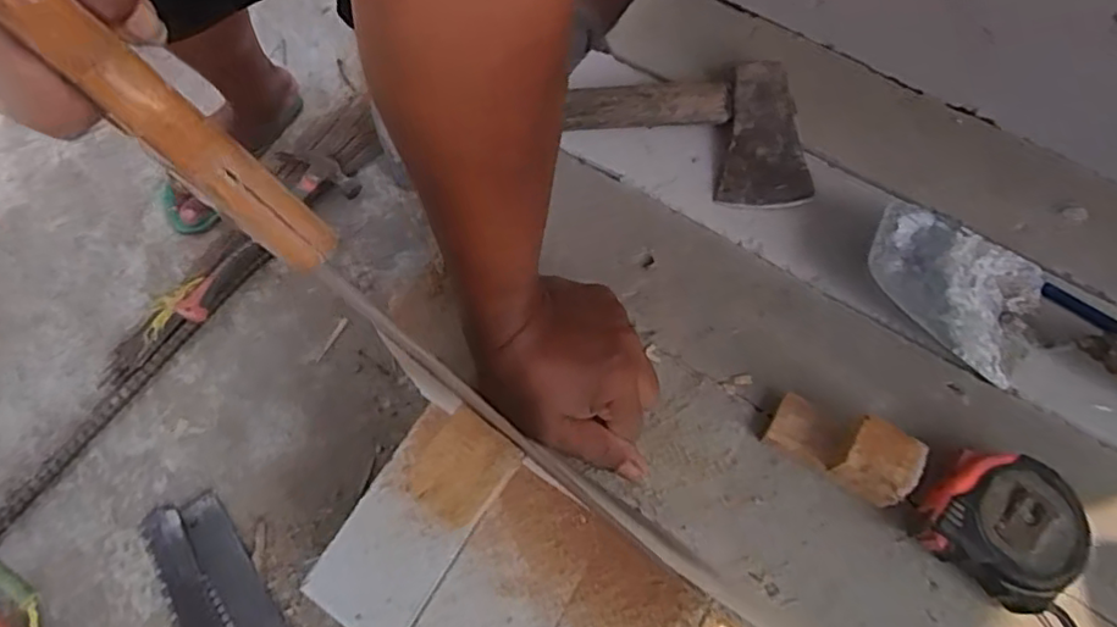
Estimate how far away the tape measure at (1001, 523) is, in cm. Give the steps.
Endpoints: (941, 474), (1079, 577)
Physical span ≈ 10.2 cm
Apparent span = √((1079 − 941)² + (577 − 474)²) = 172 px
Focal length ≈ 730 px
Depth = focal length × physical span / apparent span = 730 × 10.2 / 172 = 43.3 cm
